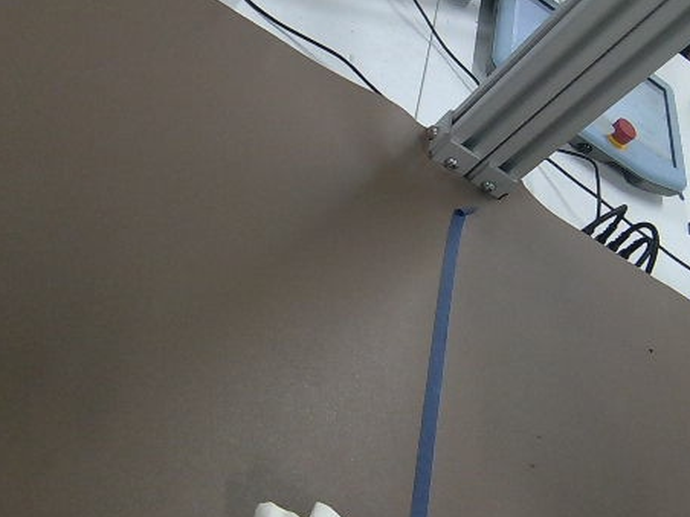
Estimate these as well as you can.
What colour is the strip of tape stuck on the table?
The strip of tape is blue.
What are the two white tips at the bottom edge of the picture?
The gripper's fingertips
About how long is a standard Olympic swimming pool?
50 metres
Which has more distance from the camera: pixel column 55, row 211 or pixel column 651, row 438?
Pixel column 651, row 438.
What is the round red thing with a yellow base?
An emergency stop button
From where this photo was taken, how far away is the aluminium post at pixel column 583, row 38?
16.2 inches.
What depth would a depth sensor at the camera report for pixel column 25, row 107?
13.7 inches.
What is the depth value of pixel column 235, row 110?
16.7 inches.
